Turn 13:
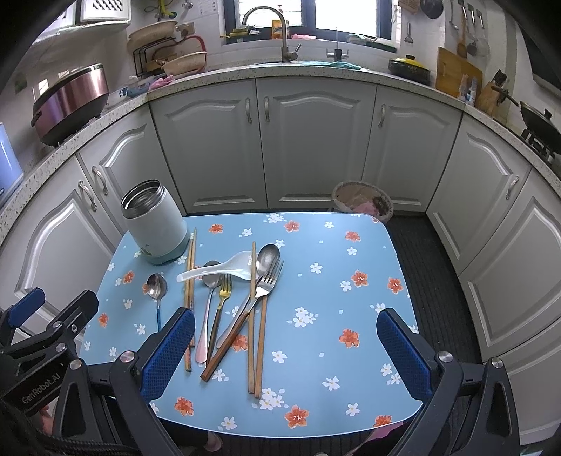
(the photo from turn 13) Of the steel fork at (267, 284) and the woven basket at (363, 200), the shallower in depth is the steel fork.
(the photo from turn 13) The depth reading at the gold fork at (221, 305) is 0.305 meters.
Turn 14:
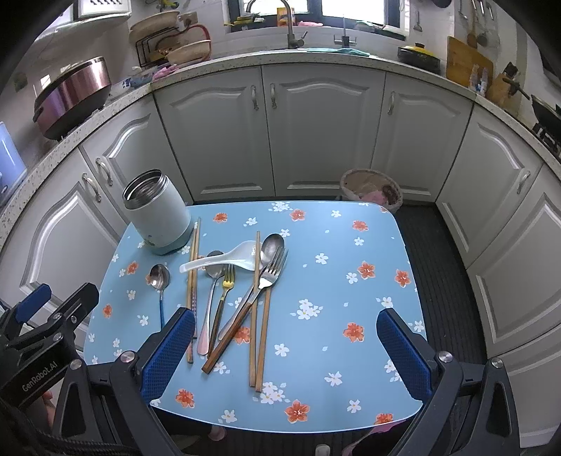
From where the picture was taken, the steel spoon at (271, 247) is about 0.332 meters away.
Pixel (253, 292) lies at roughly 0.308 meters from the camera.
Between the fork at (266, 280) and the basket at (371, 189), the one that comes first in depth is the fork.
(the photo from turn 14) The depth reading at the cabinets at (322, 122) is 0.747 meters.
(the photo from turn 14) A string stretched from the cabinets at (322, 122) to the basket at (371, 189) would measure 0.374 meters.
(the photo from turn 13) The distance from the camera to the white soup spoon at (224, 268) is 0.328 meters.
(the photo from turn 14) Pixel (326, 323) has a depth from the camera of 0.276 meters.
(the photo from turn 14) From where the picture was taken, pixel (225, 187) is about 1.049 meters away.
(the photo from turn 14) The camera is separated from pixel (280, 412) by 0.210 meters.
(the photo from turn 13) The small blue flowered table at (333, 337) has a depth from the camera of 0.275 meters.
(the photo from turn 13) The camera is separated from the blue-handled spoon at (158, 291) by 0.308 meters.
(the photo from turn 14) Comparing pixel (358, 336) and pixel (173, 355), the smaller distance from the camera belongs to pixel (173, 355).
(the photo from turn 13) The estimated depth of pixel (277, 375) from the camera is 0.245 meters.
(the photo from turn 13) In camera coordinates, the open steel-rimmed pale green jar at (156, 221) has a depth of 0.300 meters.
